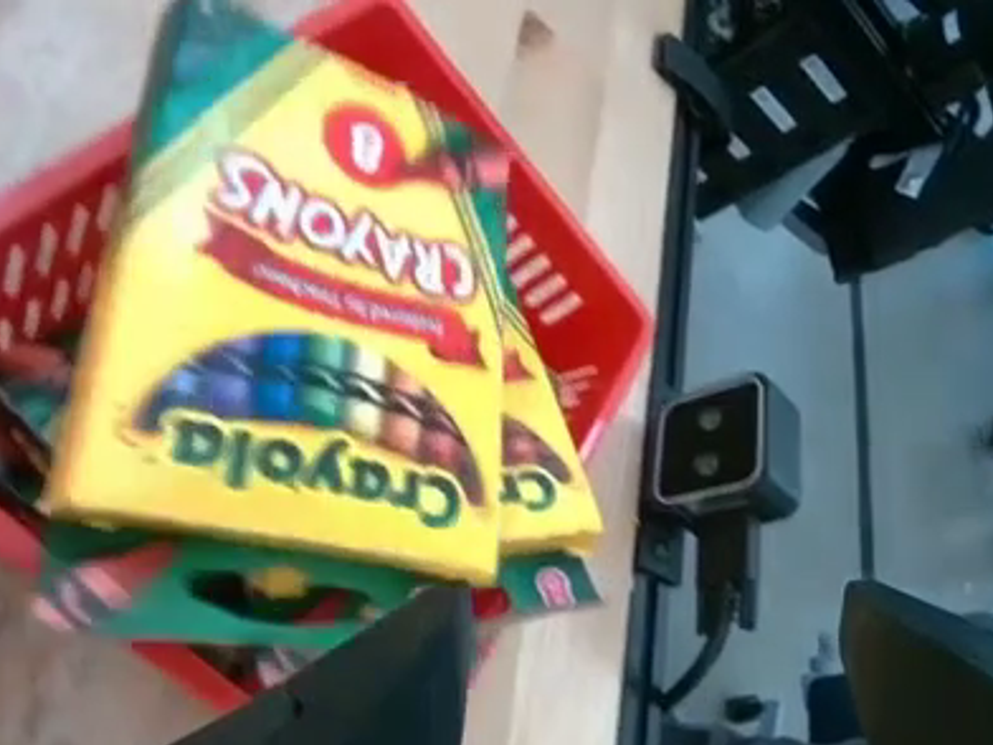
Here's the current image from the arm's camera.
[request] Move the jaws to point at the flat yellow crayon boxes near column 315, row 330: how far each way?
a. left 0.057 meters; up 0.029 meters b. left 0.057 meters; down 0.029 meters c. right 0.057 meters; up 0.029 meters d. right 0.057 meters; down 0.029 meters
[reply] a. left 0.057 meters; up 0.029 meters
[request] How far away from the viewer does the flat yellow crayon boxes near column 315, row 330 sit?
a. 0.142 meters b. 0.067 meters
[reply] a. 0.142 meters
